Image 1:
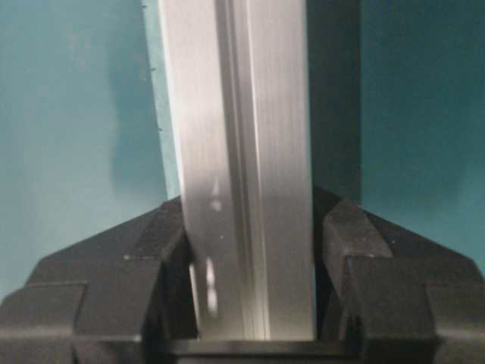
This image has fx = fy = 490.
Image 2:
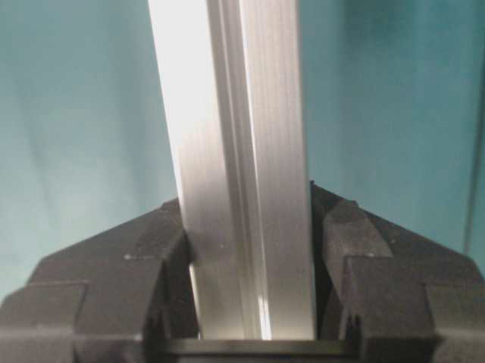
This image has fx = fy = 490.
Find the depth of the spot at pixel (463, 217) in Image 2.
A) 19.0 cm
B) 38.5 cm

B

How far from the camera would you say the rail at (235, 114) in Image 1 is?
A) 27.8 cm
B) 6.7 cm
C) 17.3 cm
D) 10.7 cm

D

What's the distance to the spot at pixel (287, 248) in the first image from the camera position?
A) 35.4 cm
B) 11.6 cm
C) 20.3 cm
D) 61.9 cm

B

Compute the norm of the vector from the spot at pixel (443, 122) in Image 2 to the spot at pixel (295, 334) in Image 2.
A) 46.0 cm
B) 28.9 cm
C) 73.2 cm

B

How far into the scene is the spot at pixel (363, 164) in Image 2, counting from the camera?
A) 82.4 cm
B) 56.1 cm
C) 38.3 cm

C

